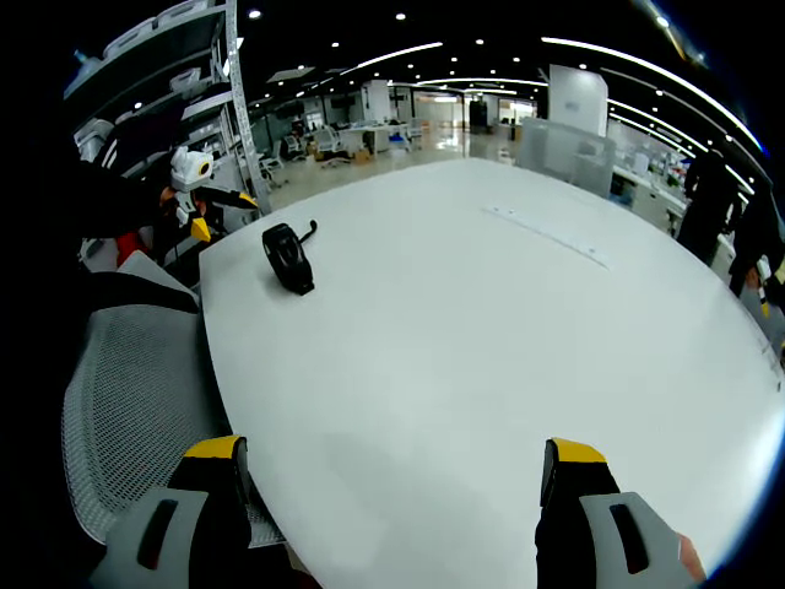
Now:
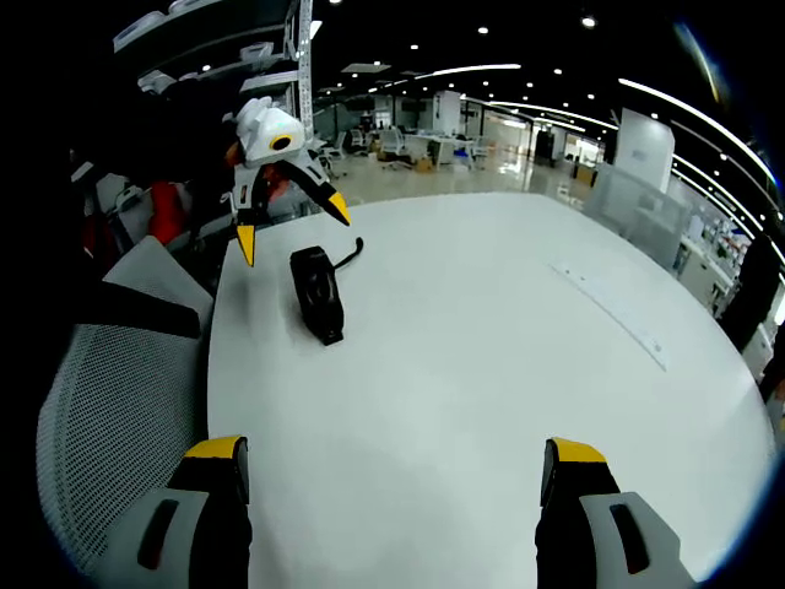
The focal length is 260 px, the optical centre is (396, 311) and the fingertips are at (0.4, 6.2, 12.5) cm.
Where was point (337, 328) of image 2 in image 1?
[308, 281]
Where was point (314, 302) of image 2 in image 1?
[287, 262]
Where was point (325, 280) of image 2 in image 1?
[293, 243]
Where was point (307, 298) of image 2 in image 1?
[280, 260]
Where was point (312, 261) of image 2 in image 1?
[279, 233]
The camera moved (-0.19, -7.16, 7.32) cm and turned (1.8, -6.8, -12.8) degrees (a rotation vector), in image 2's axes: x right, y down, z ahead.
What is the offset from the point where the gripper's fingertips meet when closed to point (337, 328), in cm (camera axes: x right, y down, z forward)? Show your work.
In image 1: (308, 281)
Lens distortion: too large to triangulate
Estimated depth ≈ 27.8 cm
Right of the camera ≈ -6.5 cm
Down from the camera ≈ 1.9 cm
Offset = (right, down, depth) − fingertips = (-6.5, 1.9, 27.8) − (0.4, 6.2, 12.5) = (-6.9, -4.3, 15.3) cm
Would the fingertips close on that exact spot? no
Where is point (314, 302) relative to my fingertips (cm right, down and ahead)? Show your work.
In image 1: (287, 262)
Lens distortion: too large to triangulate
Estimated depth ≈ 27.4 cm
Right of the camera ≈ -9.0 cm
Down from the camera ≈ -1.0 cm
Offset = (right, down, depth) − fingertips = (-9.0, -1.0, 27.4) − (0.4, 6.2, 12.5) = (-9.4, -7.2, 14.9) cm
Would the fingertips close on that exact spot? no
